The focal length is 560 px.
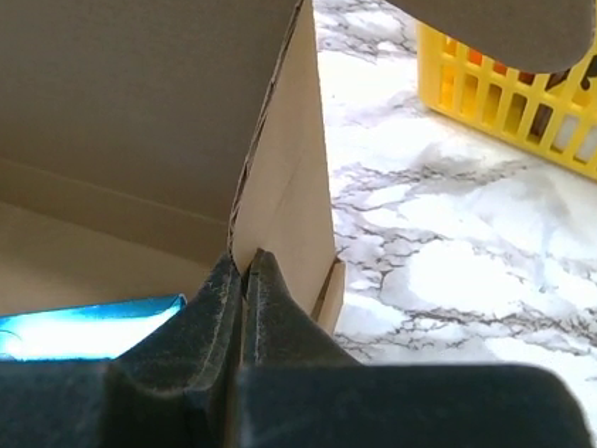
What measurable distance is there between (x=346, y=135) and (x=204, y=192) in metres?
0.158

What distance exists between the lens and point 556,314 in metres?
0.319

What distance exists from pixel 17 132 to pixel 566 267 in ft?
1.009

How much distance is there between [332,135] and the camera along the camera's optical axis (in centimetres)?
38.1

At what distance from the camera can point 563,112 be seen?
305mm

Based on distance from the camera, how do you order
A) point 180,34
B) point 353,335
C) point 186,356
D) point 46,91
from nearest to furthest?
point 186,356
point 180,34
point 46,91
point 353,335

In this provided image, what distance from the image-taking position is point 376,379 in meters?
0.034

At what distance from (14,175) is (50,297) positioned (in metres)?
0.079

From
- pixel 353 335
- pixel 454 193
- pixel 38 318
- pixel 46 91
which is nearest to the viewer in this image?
pixel 46 91

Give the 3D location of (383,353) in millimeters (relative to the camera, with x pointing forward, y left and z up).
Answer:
(317, -47, -72)

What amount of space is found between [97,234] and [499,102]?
26.3cm

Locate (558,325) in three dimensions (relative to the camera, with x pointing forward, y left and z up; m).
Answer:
(0.317, -0.143, -0.056)

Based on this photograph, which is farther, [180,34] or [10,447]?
[180,34]

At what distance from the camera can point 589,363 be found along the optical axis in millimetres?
307

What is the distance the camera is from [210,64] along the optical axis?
16.6 cm

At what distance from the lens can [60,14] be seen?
16.9cm

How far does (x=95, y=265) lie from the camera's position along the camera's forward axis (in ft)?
1.149

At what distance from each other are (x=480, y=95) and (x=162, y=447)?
320 mm

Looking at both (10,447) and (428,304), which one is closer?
(10,447)

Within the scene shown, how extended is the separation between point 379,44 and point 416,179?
118mm

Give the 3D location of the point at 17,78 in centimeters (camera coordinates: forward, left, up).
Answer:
(21.4, 11.3, 5.8)

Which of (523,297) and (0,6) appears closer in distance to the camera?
(0,6)

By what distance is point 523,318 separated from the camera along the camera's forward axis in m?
0.319
